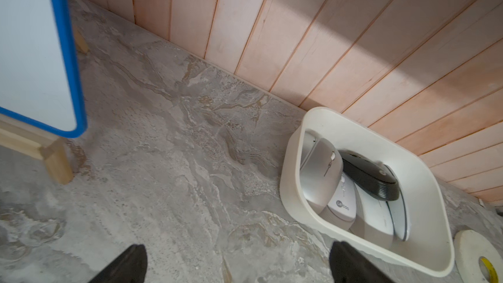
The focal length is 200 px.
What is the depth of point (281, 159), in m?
0.31
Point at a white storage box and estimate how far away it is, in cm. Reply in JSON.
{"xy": [426, 252], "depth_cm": 27.3}
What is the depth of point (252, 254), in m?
0.24
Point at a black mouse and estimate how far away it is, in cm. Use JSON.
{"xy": [372, 176], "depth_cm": 28.6}
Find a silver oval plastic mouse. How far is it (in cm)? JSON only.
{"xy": [321, 165], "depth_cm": 27.0}
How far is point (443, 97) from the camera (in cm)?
29.8
